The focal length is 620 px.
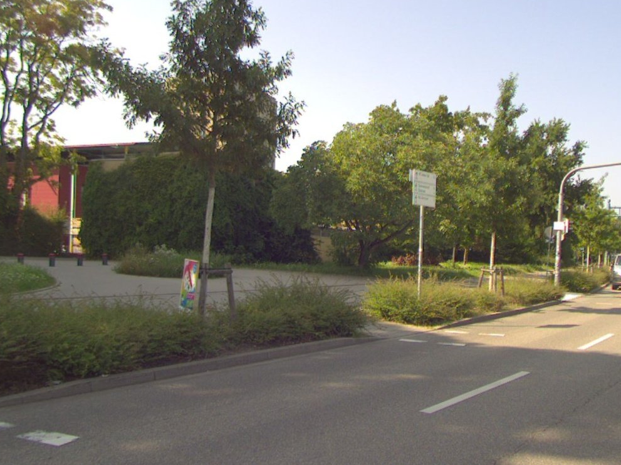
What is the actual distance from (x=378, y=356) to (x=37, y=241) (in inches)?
1456

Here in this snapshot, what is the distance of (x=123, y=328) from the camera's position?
6966 millimetres

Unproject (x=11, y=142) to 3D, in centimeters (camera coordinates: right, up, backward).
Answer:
(-2085, 606, -4315)

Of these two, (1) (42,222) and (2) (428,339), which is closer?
(2) (428,339)

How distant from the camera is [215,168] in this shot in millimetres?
9292

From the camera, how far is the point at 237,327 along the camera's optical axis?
333 inches

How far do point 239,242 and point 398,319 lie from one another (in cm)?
2159

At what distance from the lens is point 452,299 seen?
49.3ft

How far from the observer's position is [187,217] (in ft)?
107

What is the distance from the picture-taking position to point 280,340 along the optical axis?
9808mm

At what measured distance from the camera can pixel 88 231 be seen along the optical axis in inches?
1372

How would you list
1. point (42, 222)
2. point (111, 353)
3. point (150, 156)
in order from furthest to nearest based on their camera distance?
point (42, 222)
point (150, 156)
point (111, 353)

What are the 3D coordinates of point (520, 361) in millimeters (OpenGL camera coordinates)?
(3072, -1817, -9116)

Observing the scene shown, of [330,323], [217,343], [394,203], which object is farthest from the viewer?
[394,203]

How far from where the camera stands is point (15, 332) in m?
6.43

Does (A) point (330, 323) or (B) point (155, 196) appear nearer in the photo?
(A) point (330, 323)

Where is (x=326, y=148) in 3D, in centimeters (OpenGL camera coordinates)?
(73, 382, -2944)

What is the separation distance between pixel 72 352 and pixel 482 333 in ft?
26.7

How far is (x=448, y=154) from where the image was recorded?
27.6 meters

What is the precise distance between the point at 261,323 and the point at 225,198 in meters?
24.3

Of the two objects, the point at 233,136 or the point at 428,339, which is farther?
the point at 428,339

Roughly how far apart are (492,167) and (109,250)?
23.8 meters

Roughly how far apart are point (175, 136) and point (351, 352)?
3.99 m
